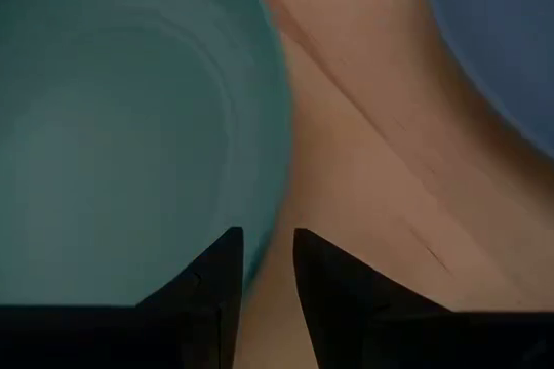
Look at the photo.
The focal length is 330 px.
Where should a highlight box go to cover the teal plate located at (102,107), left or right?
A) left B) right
A)
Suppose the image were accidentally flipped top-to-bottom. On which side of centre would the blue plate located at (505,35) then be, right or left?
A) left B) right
B)
